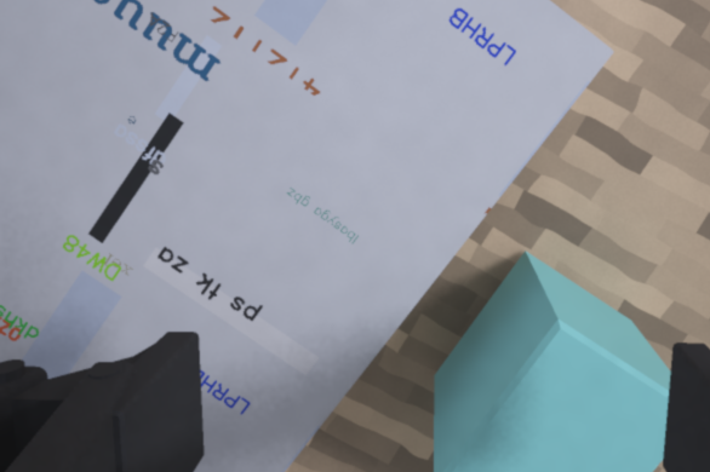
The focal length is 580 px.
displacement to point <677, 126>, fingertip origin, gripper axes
It needs 8.3 cm right, 4.2 cm up and 10.2 cm forward.
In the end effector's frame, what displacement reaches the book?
Approximately 5.3 cm left, 4.6 cm up and 6.8 cm forward.
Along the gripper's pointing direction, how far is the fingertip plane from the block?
4.2 cm ahead.
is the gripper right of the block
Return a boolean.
false
